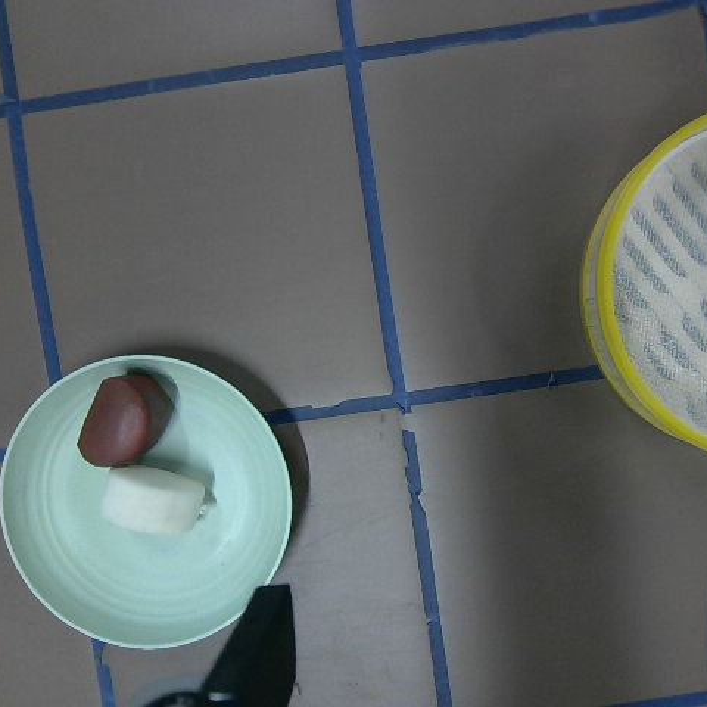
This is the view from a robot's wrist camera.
If the fingers spread to 86 millimeters, is the brown bun at <117, 419> narrow enough for them? Answer yes or no. yes
In the image, should the brown bun at <117, 419> move up or down to reach the plate at <145, 582>? down
Move the brown bun at <117, 419>, not the camera: which way, horizontally, gets it centred in the image? right
